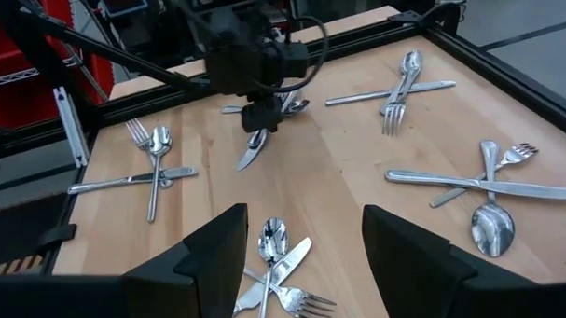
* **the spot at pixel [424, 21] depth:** 63.9 centimetres
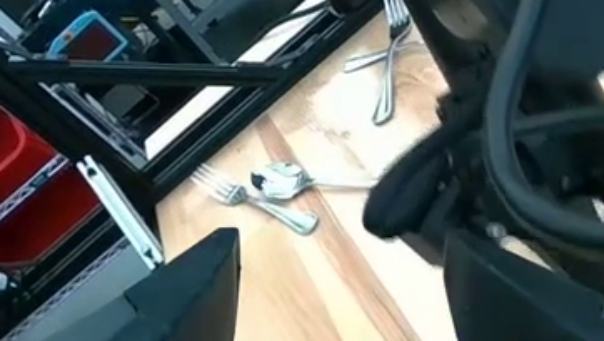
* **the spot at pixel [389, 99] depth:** 52.7 centimetres
